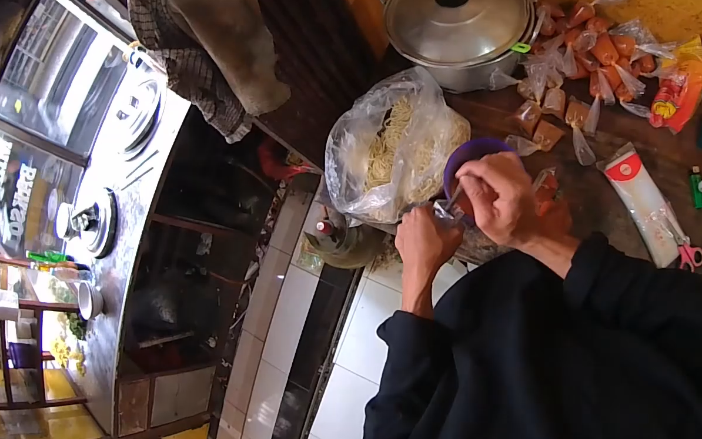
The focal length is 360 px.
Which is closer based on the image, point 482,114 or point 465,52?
point 465,52

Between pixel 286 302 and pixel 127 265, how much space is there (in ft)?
2.380

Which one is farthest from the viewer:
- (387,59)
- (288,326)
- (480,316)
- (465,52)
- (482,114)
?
(288,326)

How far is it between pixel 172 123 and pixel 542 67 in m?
1.229

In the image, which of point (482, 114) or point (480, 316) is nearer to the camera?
point (480, 316)

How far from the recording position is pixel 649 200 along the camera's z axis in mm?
456

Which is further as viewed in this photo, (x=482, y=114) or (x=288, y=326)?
(x=288, y=326)

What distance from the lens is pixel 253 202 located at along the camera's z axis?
182.2 centimetres

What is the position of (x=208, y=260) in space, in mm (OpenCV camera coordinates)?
(-811, 244, 1927)

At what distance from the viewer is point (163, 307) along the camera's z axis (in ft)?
5.985

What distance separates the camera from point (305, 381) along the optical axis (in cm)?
146.5

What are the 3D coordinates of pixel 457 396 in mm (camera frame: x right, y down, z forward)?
(99, 185, 330)

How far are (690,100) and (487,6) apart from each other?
41.7 centimetres

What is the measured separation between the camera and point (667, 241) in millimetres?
436

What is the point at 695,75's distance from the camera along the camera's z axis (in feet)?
1.246

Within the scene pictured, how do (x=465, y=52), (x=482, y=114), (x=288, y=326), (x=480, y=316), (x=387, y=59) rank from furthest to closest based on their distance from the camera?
1. (x=288, y=326)
2. (x=387, y=59)
3. (x=482, y=114)
4. (x=465, y=52)
5. (x=480, y=316)

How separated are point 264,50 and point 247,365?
167.0cm

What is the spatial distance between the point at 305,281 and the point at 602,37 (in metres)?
1.405

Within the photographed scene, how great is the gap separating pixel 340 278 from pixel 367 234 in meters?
0.272

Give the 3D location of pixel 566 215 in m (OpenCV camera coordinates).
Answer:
(0.333, -0.001, 0.497)

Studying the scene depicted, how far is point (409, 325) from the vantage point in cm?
42.4

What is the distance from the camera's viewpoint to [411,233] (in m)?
0.466

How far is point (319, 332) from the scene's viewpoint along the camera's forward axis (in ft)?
4.859
